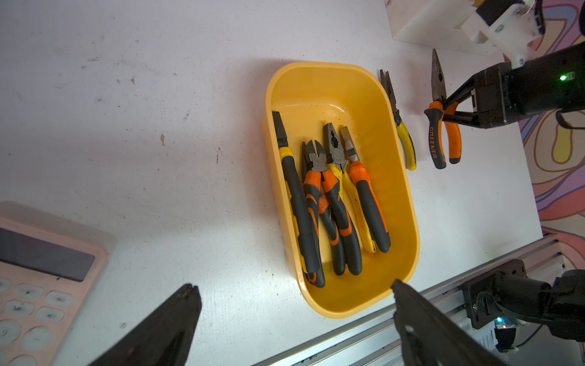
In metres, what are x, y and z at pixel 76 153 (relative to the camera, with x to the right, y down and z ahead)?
(-0.198, -0.023, 0.186)

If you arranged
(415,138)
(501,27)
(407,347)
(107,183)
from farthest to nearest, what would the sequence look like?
(415,138) > (501,27) > (107,183) > (407,347)

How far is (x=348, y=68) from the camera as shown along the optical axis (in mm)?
239

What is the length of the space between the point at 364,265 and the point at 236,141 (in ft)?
0.715

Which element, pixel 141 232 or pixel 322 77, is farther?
pixel 322 77

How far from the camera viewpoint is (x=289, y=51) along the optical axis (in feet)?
0.935

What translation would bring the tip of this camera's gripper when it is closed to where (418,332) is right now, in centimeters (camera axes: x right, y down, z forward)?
(4.7, 0.3, -1.9)

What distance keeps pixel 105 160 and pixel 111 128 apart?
0.098 ft

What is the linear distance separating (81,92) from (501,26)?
1.548 ft

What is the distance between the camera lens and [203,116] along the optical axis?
0.231m

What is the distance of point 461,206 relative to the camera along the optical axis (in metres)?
0.380

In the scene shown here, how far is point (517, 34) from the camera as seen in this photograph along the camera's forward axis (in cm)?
24.4

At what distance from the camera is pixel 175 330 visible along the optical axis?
8.3 cm

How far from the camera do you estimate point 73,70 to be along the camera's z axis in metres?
0.193

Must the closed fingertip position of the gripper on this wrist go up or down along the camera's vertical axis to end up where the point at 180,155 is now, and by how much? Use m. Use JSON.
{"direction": "up", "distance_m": 0.075}

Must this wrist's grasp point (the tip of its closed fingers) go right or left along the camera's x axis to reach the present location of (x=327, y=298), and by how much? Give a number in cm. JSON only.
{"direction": "right", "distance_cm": 3.6}

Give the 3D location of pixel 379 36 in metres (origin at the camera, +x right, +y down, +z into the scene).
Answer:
(0.151, -0.234, 0.355)

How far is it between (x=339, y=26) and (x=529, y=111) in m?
0.268

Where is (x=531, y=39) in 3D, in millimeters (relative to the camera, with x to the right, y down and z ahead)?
(281, -154, 240)

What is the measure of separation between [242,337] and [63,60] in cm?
30.9

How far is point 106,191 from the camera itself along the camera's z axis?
19.1 centimetres

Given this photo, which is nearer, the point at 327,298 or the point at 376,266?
the point at 327,298

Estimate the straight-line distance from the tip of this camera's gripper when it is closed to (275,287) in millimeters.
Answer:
159

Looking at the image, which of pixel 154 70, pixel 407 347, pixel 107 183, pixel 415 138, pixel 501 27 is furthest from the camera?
pixel 415 138

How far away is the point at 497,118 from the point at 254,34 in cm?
31.9

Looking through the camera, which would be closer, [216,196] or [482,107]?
[216,196]

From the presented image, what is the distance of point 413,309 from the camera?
7.7cm
